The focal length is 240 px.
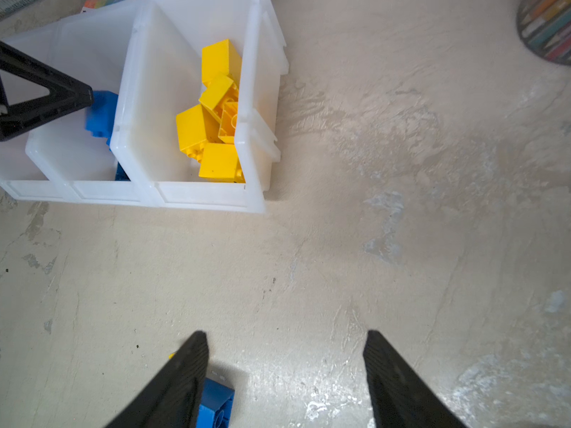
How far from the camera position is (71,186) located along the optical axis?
26.6 cm

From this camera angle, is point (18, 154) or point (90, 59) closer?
point (90, 59)

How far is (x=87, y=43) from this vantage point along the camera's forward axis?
0.901 feet

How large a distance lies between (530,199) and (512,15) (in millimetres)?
146

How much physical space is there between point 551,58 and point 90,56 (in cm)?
44.5

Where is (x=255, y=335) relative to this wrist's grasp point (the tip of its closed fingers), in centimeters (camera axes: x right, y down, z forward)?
(-2.7, 5.7, 13.2)

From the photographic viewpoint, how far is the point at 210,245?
0.255 m

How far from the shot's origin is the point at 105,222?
1.008 feet

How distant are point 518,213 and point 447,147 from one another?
0.067 m

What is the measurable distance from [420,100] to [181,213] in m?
0.262

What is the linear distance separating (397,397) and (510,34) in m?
0.273

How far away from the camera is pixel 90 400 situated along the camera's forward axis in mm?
275

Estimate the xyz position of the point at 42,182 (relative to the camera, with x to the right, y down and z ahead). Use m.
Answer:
(-0.290, -0.035, 0.287)

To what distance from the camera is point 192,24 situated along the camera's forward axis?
0.235 meters

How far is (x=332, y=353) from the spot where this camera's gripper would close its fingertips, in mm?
132

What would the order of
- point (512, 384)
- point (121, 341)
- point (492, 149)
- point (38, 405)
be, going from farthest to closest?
point (38, 405) > point (121, 341) > point (492, 149) > point (512, 384)

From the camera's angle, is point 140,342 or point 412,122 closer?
point 412,122

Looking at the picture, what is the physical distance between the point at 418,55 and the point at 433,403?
9.86 inches

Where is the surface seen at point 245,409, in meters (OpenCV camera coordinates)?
(-0.036, 0.166, 0.220)

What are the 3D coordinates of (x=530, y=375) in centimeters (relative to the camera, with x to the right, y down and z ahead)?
(16.7, 10.3, 16.4)

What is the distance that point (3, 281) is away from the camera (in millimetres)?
355

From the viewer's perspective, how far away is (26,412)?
303 millimetres

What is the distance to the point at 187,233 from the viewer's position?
0.874 ft

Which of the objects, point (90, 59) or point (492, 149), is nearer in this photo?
point (492, 149)

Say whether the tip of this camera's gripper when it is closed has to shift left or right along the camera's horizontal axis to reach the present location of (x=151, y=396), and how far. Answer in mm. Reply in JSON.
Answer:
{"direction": "left", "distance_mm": 35}

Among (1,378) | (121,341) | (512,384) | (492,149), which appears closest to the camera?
(512,384)

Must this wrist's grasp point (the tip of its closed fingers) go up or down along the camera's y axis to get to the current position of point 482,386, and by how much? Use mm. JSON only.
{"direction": "down", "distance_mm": 65}
